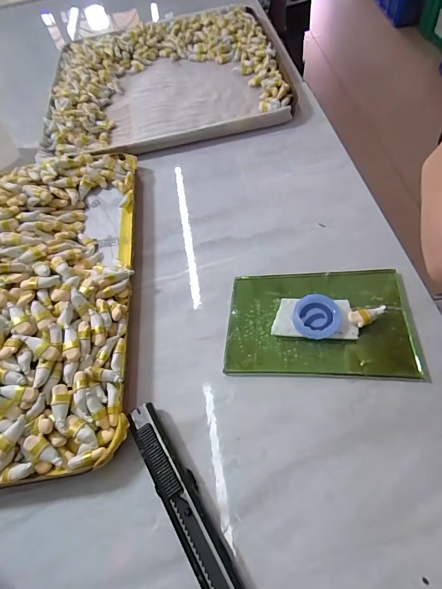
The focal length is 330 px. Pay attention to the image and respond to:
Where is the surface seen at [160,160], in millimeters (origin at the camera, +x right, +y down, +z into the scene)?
(-54, -119, 300)

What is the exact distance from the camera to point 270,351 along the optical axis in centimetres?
18.9

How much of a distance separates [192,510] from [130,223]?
0.639ft

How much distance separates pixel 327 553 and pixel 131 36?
1.634 ft

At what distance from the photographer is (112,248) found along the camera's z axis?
0.816 feet

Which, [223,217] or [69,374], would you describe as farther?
[223,217]

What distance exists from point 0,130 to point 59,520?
0.319m

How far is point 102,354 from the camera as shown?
19.0 cm

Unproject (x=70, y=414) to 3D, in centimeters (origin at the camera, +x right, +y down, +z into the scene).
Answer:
(-7.9, 6.3, 17.8)

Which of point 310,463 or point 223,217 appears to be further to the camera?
point 223,217

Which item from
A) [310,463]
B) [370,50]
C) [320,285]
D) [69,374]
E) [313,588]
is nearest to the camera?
[313,588]

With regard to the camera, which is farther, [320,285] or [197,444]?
[320,285]

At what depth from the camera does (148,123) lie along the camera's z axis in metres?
0.322

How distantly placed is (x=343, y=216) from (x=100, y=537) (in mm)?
239

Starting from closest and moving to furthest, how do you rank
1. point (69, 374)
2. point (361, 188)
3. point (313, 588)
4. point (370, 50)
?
point (313, 588), point (69, 374), point (361, 188), point (370, 50)

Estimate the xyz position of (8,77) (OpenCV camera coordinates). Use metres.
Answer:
(-0.304, -0.311, 0.492)

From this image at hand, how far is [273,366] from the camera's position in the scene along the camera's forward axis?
185 mm

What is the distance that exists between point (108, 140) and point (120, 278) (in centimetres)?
17.4

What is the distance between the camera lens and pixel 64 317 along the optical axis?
19.6 cm

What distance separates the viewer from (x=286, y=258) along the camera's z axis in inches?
8.96

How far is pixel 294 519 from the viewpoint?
5.97 inches

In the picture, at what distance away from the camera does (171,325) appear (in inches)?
8.36

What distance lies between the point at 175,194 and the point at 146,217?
1.28 inches
